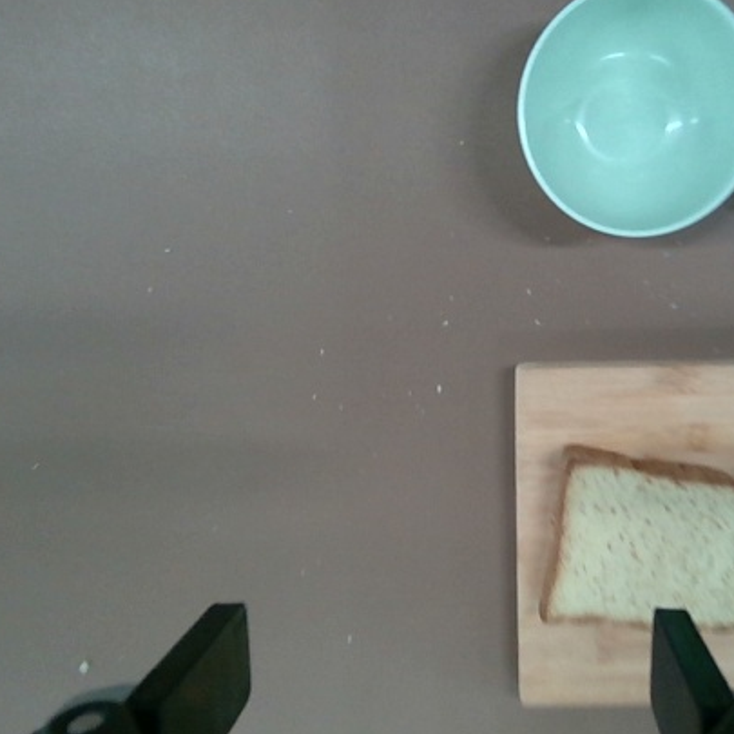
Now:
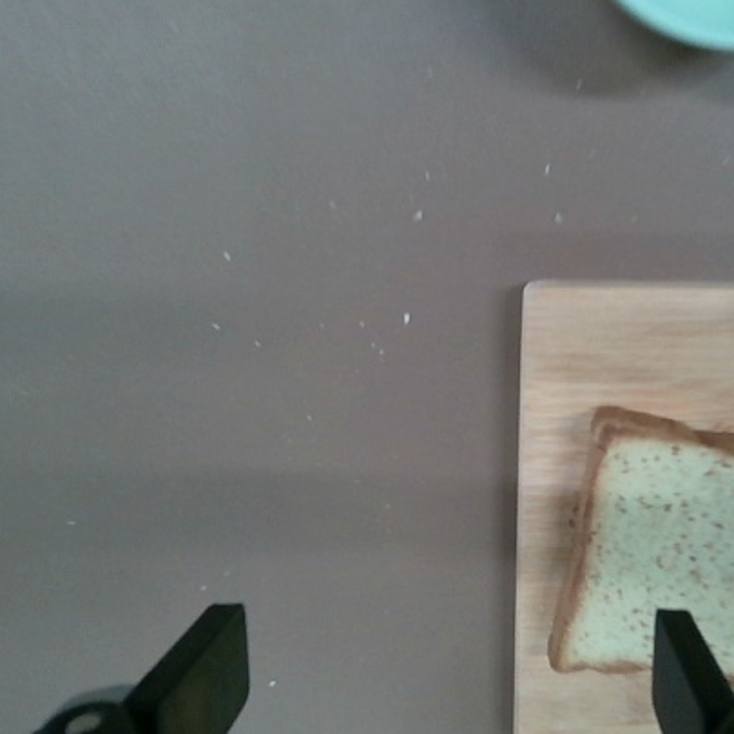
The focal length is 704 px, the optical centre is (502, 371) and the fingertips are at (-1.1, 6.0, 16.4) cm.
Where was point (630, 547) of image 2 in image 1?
[589, 538]
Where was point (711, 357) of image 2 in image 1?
[640, 411]
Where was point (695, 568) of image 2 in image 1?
[633, 550]
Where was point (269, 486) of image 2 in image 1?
[348, 502]
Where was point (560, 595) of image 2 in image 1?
[545, 571]
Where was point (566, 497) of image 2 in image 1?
[547, 505]
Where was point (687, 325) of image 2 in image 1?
[623, 390]
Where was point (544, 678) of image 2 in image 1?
[537, 629]
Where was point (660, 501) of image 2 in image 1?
[608, 506]
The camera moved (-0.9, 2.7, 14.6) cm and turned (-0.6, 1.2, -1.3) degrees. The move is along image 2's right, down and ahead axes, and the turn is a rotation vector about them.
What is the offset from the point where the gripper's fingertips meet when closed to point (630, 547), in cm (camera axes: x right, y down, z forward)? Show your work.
In image 1: (589, 538)
Lens distortion: small
Corrected for the turn = (589, 538) rotated by (0.6, -1.2, 1.3) degrees = (570, 532)
Parallax in x = 570 - 630 = -60 px
Pixels from centre = 570 - 502 = 68 px
Depth = (focal length * move right - pixels from centre * move ahead) / parallax = (704 * (-0.9) - 68 * 14.6) / (-60) = (-633.6 - 992.8) / (-60) = -1626.4 / (-60) = 27.1 cm
Right of the camera = (x - centre x) * depth / focal length = (630 - 502) * 27.1 / 704 = 4.9 cm
Down from the camera = (y - centre y) * depth / focal length = (547 - 371) * 27.1 / 704 = 6.8 cm
Offset = (right, down, depth) - fingertips = (4.9, 6.8, 27.1) - (-1.1, 6.0, 16.4) = (6.0, 0.8, 10.7) cm
If I closed now, would that point be between the fingertips? no
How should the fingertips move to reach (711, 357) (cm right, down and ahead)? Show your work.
In image 1: (640, 411)
Lens distortion: small
Corrected for the turn = (640, 411) rotated by (0.6, -1.2, 1.3) degrees = (624, 406)
Parallax in x = 624 - 711 = -87 px
Pixels from centre = 624 - 502 = 122 px
Depth = (focal length * move right - pixels from centre * move ahead) / parallax = (704 * (-0.9) - 122 * 14.6) / (-87) = (-633.6 - 1781.2) / (-87) = -2414.8 / (-87) = 27.8 cm
Right of the camera = (x - centre x) * depth / focal length = (711 - 502) * 27.8 / 704 = 8.3 cm
Down from the camera = (y - centre y) * depth / focal length = (357 - 371) * 27.8 / 704 = -0.6 cm
Offset = (right, down, depth) - fingertips = (8.3, -0.6, 27.8) - (-1.1, 6.0, 16.4) = (9.4, -6.6, 11.4) cm
If I closed now, would that point be between the fingertips? no
